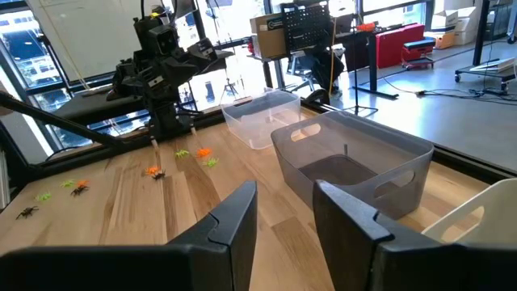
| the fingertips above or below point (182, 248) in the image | above |
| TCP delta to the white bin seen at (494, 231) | right: 0.204m, down: 0.103m, forward: 0.102m |
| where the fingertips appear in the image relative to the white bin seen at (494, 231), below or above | above |
